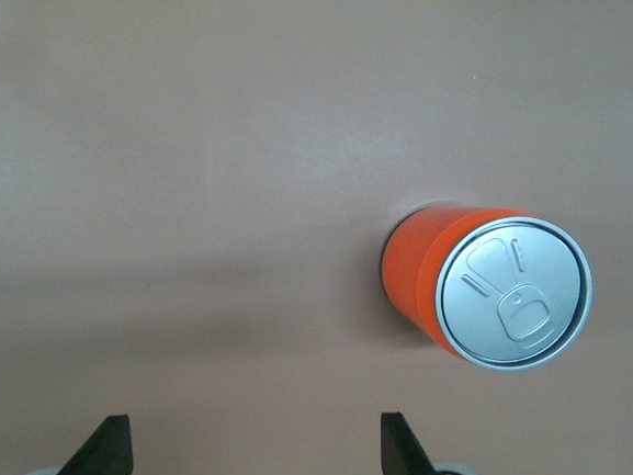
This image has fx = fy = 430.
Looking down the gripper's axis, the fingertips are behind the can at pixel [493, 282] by 0.275 meters.
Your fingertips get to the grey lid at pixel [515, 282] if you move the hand 0.252 meters to the right, 0.010 meters up and 0.274 meters forward.
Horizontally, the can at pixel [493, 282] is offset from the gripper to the right.
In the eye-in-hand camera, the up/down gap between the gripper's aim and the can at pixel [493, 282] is 0.010 meters up.
